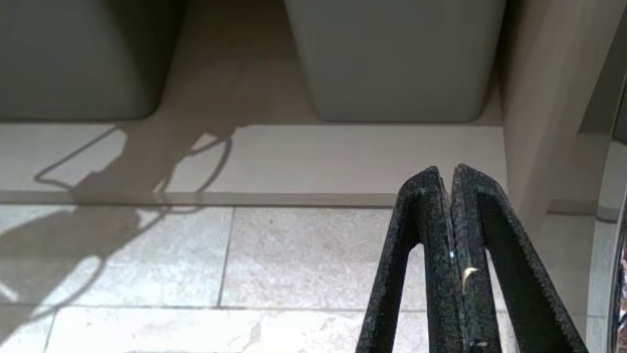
Comparing point 377,30 with point 17,284, the object at greater depth is point 17,284.
As the crow flies, point 304,244 to point 624,202 is 562 mm.
A straight line from point 257,33 to point 377,30 would be 316 mm long.
Measured from the camera, point 624,202 is 330 mm away.
The distance between the lens and point 70,197 is 910 mm.
The straight-line distance between point 17,284 and point 70,197 is 128 mm.
